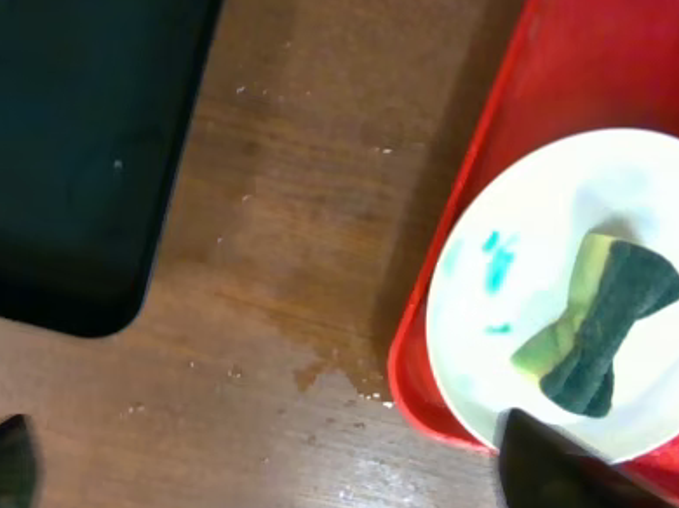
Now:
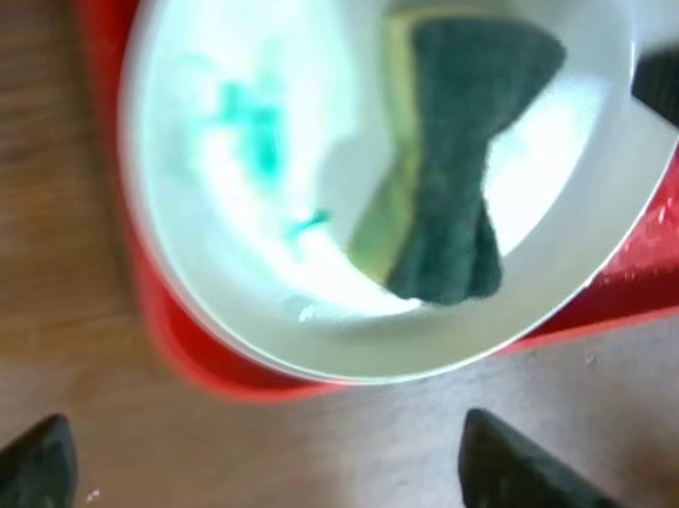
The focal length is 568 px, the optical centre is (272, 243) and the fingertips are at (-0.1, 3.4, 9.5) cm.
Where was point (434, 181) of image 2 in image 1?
[594, 330]
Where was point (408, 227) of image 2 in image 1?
[568, 350]
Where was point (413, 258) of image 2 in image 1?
[566, 370]
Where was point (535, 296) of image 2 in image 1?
[630, 438]
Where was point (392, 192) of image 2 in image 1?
[560, 329]
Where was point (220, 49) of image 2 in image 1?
[500, 212]
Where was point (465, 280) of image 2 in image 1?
[589, 399]
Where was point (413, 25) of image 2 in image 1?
[615, 241]
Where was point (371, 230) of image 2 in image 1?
[537, 348]
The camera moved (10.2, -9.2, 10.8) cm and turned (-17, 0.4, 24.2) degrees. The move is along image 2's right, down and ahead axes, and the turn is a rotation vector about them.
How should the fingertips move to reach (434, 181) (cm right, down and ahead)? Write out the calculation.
Same point in image 1: (594, 330)
Lens distortion: small
Corrected for the turn = (594, 330) rotated by (17, -0.4, -24.2) degrees = (571, 21)
Disparity in y = 21 − 181 = -160 px
Pixels from centre = 21 − 243 = -222 px
Depth = (focal length × move down − pixels from centre × move ahead) ÷ disparity = (568 × (-9.2) − (-222) × 10.8) ÷ (-160) = (-5225.6 − (-2397.6)) ÷ (-160) = -2828 ÷ (-160) = 17.7 cm
Right of the camera = (x − centre x) × depth ÷ focal length = (434 − 272) × 17.7 ÷ 568 = 5.0 cm
Down from the camera = (y − centre y) × depth ÷ focal length = (181 − 243) × 17.7 ÷ 568 = -1.9 cm
Offset = (right, down, depth) − fingertips = (5.0, -1.9, 17.7) − (-0.1, 3.4, 9.5) = (5.1, -5.3, 8.2) cm
If I closed now, would that point be between the fingertips? no
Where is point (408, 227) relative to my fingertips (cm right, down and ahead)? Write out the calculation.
Same point in image 1: (568, 350)
Lens distortion: small
Corrected for the turn = (568, 350) rotated by (17, -0.4, -24.2) degrees = (552, 53)
Disparity in y = 53 − 227 = -174 px
Pixels from centre = 53 − 243 = -190 px
Depth = (focal length × move down − pixels from centre × move ahead) ÷ disparity = (568 × (-9.2) − (-190) × 10.8) ÷ (-174) = (-5225.6 − (-2052)) ÷ (-174) = -3173.6 ÷ (-174) = 18.2 cm
Right of the camera = (x − centre x) × depth ÷ focal length = (408 − 272) × 18.2 ÷ 568 = 4.4 cm
Down from the camera = (y − centre y) × depth ÷ focal length = (227 − 243) × 18.2 ÷ 568 = -0.5 cm
Offset = (right, down, depth) − fingertips = (4.4, -0.5, 18.2) − (-0.1, 3.4, 9.5) = (4.5, -3.9, 8.7) cm
If I closed now, would that point be between the fingertips? no
